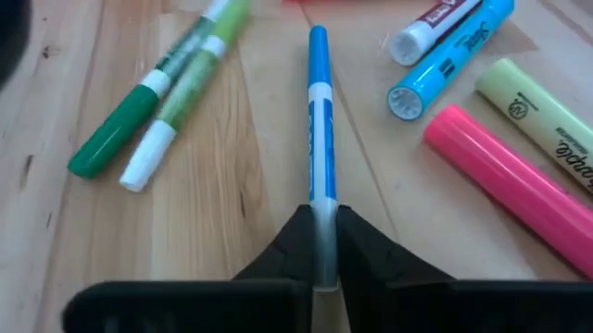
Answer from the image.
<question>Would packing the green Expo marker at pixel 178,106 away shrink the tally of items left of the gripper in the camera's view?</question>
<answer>yes</answer>
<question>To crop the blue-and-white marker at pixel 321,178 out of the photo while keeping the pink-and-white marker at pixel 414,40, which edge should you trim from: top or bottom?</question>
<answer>bottom</answer>
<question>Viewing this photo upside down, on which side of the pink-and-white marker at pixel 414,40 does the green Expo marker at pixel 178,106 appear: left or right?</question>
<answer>right</answer>
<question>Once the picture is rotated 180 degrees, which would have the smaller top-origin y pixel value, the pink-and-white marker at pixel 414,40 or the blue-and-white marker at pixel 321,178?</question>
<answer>the blue-and-white marker</answer>
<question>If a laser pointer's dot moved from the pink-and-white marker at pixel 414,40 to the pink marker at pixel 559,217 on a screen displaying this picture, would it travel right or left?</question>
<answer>right</answer>
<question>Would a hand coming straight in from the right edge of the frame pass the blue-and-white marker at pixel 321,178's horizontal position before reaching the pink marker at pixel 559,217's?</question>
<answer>no</answer>
